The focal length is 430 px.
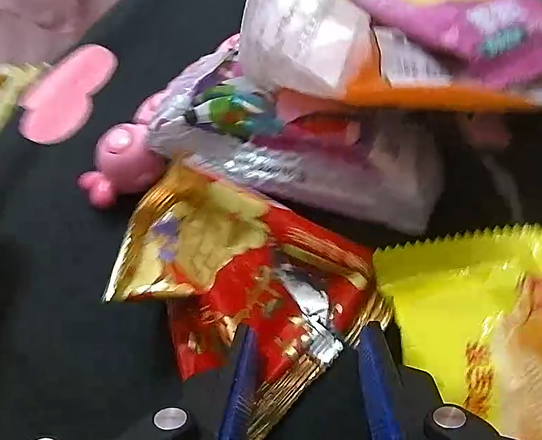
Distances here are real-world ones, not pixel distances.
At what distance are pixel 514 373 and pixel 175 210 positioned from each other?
0.11 meters

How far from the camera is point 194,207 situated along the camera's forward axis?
0.14m

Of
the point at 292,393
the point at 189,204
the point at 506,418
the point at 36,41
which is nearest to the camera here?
the point at 506,418

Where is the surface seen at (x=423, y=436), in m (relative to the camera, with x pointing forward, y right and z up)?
(0.072, 0.029, -0.042)

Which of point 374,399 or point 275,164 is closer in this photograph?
point 374,399

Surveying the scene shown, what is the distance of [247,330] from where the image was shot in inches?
4.31

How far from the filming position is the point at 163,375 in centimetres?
13.1

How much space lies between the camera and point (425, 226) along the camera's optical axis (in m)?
0.15

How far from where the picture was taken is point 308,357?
0.399 feet

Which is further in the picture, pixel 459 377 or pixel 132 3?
pixel 132 3

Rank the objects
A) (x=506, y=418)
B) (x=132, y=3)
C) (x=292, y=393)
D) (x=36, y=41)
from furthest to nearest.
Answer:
(x=36, y=41)
(x=132, y=3)
(x=292, y=393)
(x=506, y=418)

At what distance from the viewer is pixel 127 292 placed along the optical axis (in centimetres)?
12.5

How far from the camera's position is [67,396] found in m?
0.13

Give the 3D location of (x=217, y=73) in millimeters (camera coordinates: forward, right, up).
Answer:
(163, -22, 58)

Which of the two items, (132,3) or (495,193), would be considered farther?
(132,3)

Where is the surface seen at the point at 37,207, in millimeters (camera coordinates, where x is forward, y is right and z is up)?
(185, -113, 7)

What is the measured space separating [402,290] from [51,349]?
127 mm

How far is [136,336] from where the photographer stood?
0.462 ft

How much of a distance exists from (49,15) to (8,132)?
0.42 metres

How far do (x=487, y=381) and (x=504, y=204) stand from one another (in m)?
0.08

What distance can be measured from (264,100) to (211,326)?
0.08 metres

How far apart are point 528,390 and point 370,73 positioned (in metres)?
0.09

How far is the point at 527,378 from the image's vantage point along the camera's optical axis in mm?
93
